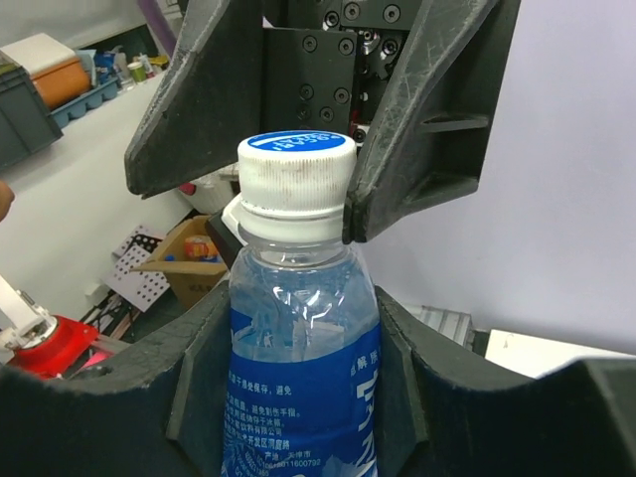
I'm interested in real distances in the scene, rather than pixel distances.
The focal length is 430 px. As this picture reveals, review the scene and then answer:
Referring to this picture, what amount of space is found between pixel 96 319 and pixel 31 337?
1.483 metres

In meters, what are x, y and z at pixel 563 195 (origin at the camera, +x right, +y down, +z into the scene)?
(0.326, -0.057, 0.574)

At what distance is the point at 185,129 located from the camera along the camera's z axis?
136mm

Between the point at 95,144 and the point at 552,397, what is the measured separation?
264.6 centimetres

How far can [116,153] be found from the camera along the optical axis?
242.9cm

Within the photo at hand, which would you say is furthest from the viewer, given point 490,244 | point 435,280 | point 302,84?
point 435,280

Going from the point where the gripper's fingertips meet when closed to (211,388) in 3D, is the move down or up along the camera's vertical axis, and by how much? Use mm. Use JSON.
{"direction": "down", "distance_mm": 19}

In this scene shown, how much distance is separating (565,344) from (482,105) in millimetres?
709

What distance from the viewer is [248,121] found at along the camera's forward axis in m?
0.175

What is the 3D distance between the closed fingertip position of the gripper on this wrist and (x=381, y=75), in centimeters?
9.2

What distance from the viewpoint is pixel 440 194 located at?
0.141m

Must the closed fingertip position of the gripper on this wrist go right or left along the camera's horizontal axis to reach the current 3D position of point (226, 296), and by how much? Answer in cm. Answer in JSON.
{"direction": "left", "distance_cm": 2.1}

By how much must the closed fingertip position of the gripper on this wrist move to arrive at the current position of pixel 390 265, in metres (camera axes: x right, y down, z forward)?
(0.140, 0.033, 0.659)

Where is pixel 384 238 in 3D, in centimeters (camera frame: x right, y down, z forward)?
(11.8, 0.1, 77.2)

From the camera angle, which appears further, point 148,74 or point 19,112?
point 148,74

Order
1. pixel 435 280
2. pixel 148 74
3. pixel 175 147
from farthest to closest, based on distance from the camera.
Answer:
pixel 148 74, pixel 435 280, pixel 175 147

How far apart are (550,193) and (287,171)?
58.3cm

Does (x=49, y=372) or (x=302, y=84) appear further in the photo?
(x=49, y=372)

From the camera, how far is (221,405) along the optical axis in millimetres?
107

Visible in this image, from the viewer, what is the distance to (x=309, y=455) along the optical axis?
102 millimetres

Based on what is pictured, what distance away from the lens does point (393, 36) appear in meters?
0.159

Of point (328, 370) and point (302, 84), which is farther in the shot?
point (302, 84)

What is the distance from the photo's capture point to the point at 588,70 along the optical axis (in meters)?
0.472

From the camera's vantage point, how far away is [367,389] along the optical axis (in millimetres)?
108

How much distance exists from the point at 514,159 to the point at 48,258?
2.265 m

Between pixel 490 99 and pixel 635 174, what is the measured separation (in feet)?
1.631

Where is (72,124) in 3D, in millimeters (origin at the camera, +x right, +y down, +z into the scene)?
(-1286, -595, 2215)
